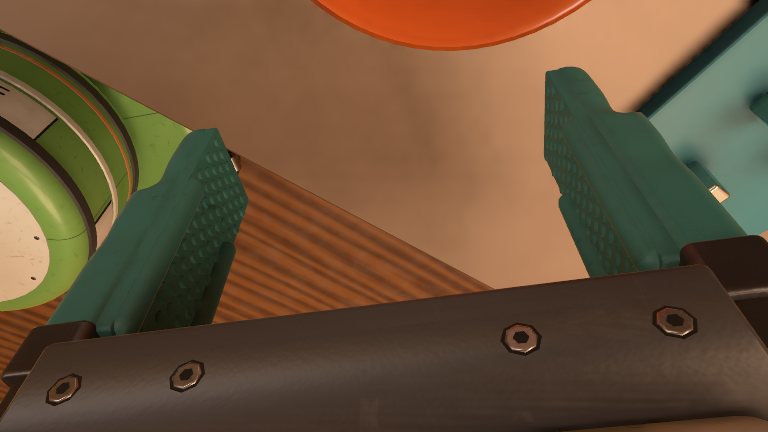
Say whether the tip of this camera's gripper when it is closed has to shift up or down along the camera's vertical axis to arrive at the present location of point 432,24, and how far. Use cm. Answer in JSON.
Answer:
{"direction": "up", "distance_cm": 3.0}

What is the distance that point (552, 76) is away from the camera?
0.134m

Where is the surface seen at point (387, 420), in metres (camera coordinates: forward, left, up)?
(0.056, 0.000, -0.023)

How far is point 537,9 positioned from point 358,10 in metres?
0.047

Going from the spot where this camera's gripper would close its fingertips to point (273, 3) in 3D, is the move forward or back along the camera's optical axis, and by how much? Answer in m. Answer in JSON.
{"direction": "forward", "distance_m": 0.094}

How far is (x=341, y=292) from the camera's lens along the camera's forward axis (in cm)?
149.3

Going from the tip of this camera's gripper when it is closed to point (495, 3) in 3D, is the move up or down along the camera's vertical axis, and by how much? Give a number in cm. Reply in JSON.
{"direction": "up", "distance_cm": 3.6}

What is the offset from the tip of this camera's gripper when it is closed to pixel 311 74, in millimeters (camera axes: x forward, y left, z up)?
(117, 39, 53)

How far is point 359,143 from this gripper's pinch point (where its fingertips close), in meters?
0.146

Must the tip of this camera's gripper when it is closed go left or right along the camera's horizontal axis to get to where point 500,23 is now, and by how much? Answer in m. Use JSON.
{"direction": "right", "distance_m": 0.031}

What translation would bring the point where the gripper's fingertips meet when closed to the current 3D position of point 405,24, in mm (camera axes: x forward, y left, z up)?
(-17, -6, 29)

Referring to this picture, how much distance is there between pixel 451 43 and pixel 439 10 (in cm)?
1.5

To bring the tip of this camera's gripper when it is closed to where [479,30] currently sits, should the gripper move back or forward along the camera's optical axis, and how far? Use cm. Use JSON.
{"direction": "back", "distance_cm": 1.8}

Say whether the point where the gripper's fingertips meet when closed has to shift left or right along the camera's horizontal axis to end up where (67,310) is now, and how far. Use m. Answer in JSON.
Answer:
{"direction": "left", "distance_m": 0.060}

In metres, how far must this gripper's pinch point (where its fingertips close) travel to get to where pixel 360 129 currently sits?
0.141

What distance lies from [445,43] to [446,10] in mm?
15

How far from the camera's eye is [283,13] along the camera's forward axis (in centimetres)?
24.9

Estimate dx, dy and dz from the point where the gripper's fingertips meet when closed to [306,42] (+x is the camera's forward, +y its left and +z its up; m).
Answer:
(0.106, 0.040, 0.067)

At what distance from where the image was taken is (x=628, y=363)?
0.183 ft

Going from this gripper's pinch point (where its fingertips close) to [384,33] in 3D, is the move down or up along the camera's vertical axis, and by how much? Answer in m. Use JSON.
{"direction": "up", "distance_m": 0.025}
